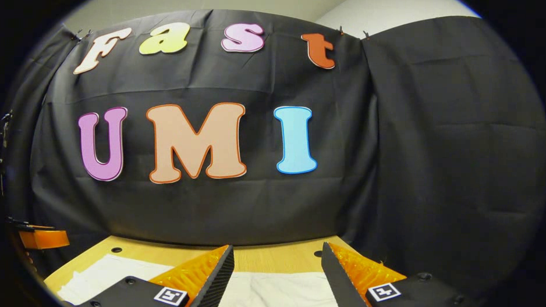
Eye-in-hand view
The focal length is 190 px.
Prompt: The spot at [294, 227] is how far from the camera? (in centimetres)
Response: 68.5 centimeters

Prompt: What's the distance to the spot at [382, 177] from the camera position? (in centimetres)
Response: 79.1 centimeters

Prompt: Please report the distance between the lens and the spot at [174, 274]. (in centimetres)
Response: 8.1 centimeters

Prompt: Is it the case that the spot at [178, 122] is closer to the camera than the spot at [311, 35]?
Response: yes

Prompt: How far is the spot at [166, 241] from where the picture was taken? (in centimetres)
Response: 57.0 centimeters

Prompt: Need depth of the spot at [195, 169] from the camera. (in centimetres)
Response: 58.4 centimeters

